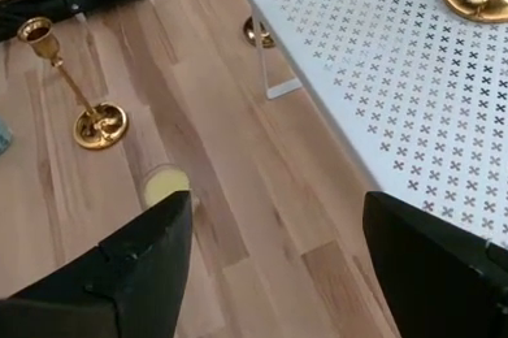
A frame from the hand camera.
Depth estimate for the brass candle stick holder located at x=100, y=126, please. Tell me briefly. 20.0 inches.
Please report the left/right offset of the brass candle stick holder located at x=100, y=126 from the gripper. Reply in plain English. Roughly 7.2 inches left for the brass candle stick holder located at x=100, y=126.
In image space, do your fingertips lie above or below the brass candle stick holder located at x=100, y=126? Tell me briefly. In the camera image, the fingertips are below the brass candle stick holder located at x=100, y=126.
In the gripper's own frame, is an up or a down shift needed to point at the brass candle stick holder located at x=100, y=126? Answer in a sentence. In the gripper's frame, the vertical direction toward the brass candle stick holder located at x=100, y=126 is down.
